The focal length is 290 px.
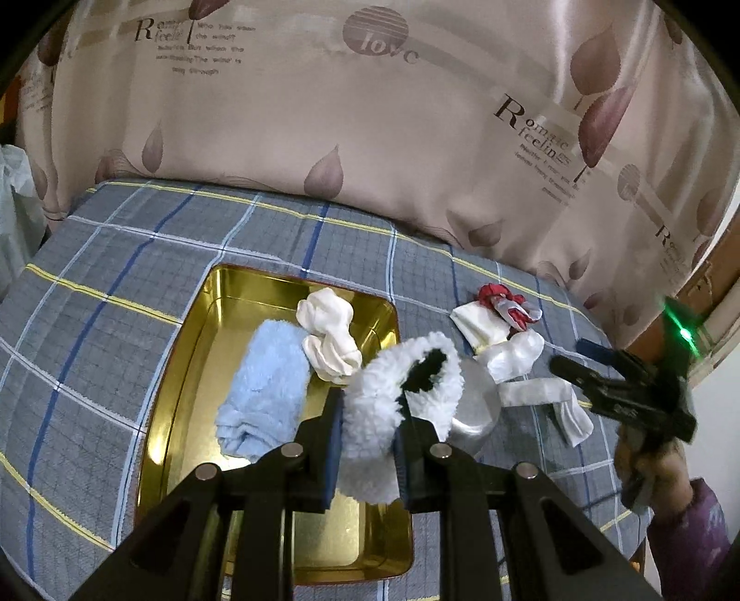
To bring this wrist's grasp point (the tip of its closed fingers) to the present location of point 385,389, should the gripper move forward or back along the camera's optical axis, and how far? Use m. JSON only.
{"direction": "back", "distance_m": 0.024}

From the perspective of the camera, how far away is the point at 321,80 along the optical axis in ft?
0.857

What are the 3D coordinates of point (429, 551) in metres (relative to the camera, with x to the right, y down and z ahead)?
(0.054, 0.195, 0.174)

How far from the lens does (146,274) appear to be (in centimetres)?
24.3

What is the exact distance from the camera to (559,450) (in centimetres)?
28.0

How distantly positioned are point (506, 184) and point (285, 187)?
1.091 ft

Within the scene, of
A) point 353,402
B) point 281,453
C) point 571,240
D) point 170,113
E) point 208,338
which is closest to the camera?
point 281,453

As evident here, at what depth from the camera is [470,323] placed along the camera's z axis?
341 mm

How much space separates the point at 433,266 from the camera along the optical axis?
1.325 feet

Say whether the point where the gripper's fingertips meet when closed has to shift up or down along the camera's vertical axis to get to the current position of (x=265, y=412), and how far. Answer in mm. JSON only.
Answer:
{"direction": "down", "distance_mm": 28}

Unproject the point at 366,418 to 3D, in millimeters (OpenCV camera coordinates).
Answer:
(1, 35, 97)

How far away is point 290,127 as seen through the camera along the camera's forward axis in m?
0.310

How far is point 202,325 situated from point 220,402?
75mm

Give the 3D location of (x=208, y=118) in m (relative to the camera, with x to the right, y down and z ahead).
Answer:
(-0.219, -0.281, 0.280)

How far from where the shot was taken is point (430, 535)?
184mm

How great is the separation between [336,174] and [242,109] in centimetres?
16.9

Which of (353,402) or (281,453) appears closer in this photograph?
(281,453)

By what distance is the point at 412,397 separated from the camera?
115 mm

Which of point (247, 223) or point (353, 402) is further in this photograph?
point (247, 223)

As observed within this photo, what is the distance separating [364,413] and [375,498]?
0.151 feet

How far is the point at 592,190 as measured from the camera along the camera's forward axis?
0.342 metres

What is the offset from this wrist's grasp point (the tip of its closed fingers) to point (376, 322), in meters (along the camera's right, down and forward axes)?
(0.012, -0.031, 0.151)

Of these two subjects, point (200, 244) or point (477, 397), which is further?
point (200, 244)

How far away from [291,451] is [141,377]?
0.661ft

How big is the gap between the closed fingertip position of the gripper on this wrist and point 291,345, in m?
0.103

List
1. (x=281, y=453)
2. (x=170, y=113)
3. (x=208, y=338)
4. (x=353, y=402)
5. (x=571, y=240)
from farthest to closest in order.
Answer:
1. (x=571, y=240)
2. (x=170, y=113)
3. (x=208, y=338)
4. (x=353, y=402)
5. (x=281, y=453)

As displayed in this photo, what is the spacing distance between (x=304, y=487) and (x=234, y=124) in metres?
0.421
